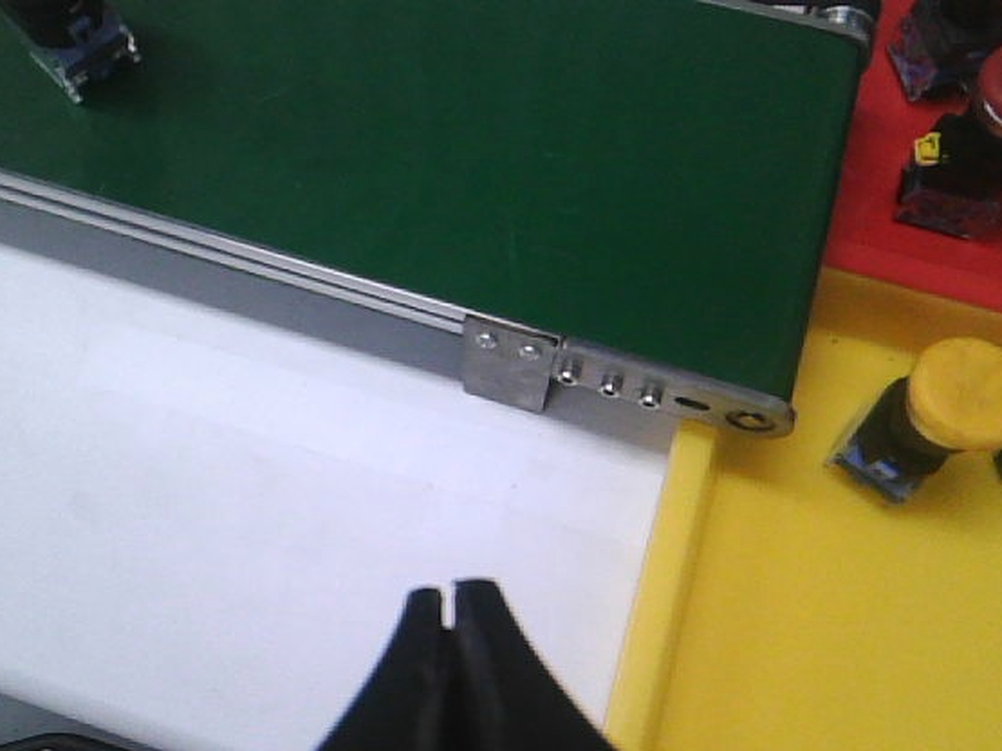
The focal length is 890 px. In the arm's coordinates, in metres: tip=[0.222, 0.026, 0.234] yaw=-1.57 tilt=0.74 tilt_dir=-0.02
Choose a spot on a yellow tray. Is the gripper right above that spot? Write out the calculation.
Yellow tray: pixel (822, 690)
Spot straight below the gripper: (459, 729)
Error right in the picture ≈ 0.131 m
Error up in the picture ≈ 0.011 m
Picture right, in the arm's axes = (cos(yaw), sin(yaw)) = (cos(-1.57), sin(-1.57)) = (0.001, -1.000)
Picture up, in the arm's axes = (-sin(yaw), cos(yaw)) = (1.000, 0.001)
Move = error right · picture right + error up · picture up = 0.131 · (0.001, -1.000) + 0.011 · (1.000, 0.001) = (0.011, -0.131) m
Goal = tip + move = (0.222, 0.026) + (0.011, -0.131) = (0.233, -0.105) m
Distance to move = √(0.011² + (-0.131)²) = 0.131 m
Lined up (within 0.02 m)? 0.131 ≥ 0.02, so no
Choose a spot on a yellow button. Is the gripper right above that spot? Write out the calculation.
Yellow button: pixel (966, 383)
Spot straight below the gripper: (459, 729)
Error right in the picture ≈ 0.162 m
Error up in the picture ≈ 0.097 m
Picture right, in the arm's axes = (cos(yaw), sin(yaw)) = (cos(-1.57), sin(-1.57)) = (0.001, -1.000)
Picture up, in the arm's axes = (-sin(yaw), cos(yaw)) = (1.000, 0.001)
Move = error right · picture right + error up · picture up = 0.162 · (0.001, -1.000) + 0.097 · (1.000, 0.001) = (0.097, -0.162) m
Goal = tip + move = (0.222, 0.026) + (0.097, -0.162) = (0.319, -0.136) m
Distance to move = √(0.097² + (-0.162)²) = 0.189 m
Lined up (within 0.02 m)? 0.189 ≥ 0.02, so no
